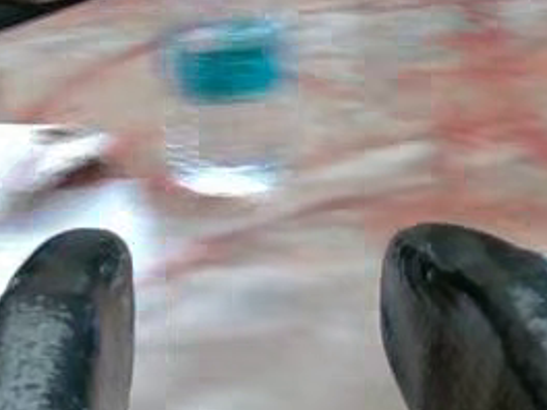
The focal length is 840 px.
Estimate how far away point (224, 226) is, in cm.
33.6
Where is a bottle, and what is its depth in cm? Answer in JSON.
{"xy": [228, 63], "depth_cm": 33.6}
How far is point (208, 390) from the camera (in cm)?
24.6
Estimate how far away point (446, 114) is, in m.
0.43
